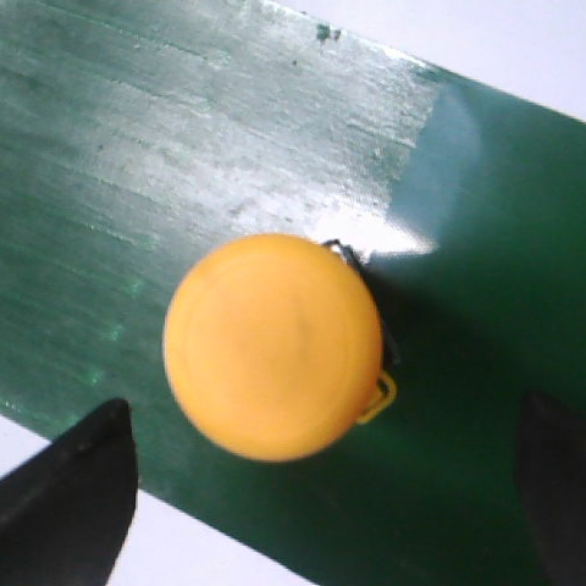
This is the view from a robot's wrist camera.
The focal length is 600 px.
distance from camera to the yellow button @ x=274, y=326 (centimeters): 11
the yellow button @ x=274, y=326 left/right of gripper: left
